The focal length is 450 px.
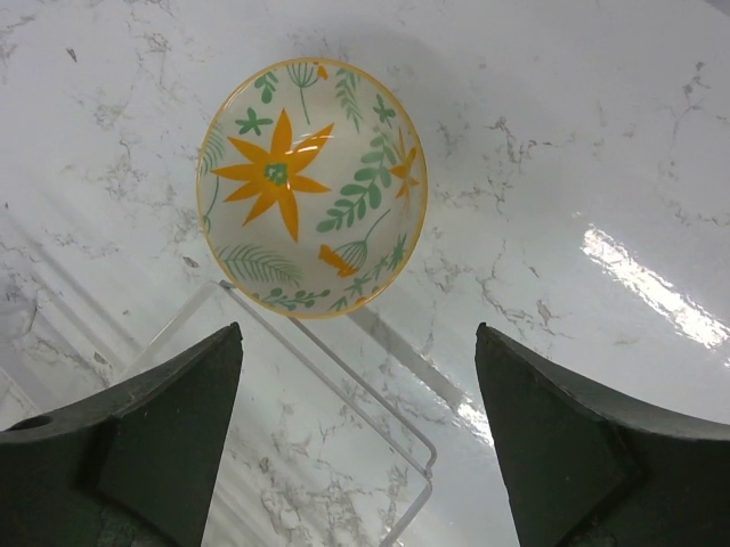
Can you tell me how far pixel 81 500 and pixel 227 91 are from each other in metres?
0.26

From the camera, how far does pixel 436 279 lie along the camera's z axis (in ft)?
0.82

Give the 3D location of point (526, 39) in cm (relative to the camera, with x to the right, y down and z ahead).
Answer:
(8.0, -11.4, 21.5)

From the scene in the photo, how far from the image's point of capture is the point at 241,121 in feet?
0.73

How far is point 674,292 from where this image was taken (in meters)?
0.21

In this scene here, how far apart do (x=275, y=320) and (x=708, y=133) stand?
0.816 feet

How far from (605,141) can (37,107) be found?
0.39m

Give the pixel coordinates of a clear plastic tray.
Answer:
[342, 376]

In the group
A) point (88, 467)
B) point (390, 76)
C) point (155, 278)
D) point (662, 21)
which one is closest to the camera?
point (88, 467)

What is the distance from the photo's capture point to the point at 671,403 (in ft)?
0.71

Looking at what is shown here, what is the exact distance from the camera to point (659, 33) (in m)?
0.20

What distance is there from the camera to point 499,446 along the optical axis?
0.12 m

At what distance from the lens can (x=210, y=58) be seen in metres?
0.28

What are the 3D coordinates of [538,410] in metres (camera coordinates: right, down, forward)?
(0.038, 0.029, 0.096)

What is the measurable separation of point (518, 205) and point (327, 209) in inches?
4.05

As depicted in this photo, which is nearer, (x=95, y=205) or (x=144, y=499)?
(x=144, y=499)

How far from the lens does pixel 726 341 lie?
0.21 meters

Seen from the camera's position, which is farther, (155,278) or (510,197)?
(155,278)
